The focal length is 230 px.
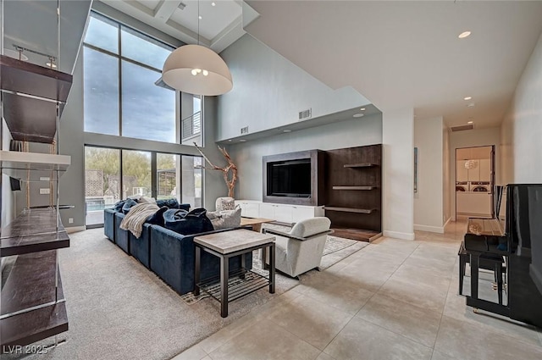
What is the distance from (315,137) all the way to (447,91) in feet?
10.4

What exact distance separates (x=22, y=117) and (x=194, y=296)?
2.12 m

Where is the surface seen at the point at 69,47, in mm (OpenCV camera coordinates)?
(-2067, -1367, 2379)

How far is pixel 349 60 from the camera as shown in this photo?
3.16 metres

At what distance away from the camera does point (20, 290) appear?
1.53m

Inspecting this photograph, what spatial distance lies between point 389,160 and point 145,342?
17.3ft

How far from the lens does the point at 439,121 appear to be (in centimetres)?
568

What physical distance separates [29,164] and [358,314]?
262cm

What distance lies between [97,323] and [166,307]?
21.8 inches

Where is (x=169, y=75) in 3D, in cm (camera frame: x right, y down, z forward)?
(-155, -159, 354)

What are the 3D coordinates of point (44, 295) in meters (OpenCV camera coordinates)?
(-1.45, 0.74, 1.48)

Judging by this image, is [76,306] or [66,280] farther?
[66,280]

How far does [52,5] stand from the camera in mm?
1701

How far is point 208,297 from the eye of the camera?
2.50 m

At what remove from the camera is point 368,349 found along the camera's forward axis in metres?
1.75

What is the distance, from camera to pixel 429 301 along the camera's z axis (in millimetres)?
2455

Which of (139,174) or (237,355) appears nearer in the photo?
(237,355)

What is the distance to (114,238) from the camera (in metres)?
4.60

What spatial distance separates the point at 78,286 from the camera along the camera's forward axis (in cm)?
275

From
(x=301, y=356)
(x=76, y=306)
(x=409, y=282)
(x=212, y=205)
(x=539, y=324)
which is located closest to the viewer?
(x=301, y=356)

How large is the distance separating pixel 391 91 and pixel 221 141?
6.19 m

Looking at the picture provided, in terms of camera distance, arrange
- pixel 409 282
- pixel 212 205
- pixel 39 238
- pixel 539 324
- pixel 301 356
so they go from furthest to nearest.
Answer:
pixel 212 205 → pixel 409 282 → pixel 539 324 → pixel 301 356 → pixel 39 238

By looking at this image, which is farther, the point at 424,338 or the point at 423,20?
the point at 423,20
